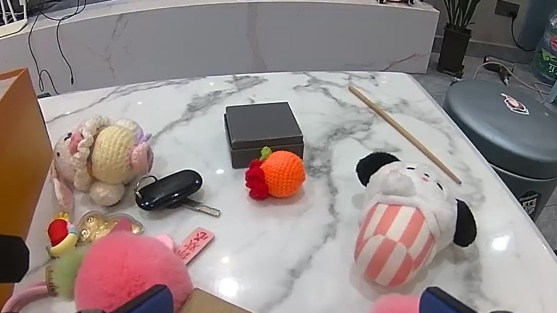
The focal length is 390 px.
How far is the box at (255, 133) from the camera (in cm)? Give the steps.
Physical span ≈ 7.6 cm
Endpoints: (227, 138), (299, 126)
Span in pixels = √((299 − 227)² + (138 − 126)²) = 73 px
Depth = focal length × physical span ÷ span in pixels = 390 × 7.6 ÷ 73 = 40.6 cm
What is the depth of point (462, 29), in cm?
152.2
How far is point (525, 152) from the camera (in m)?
0.49
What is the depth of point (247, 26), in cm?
132.2
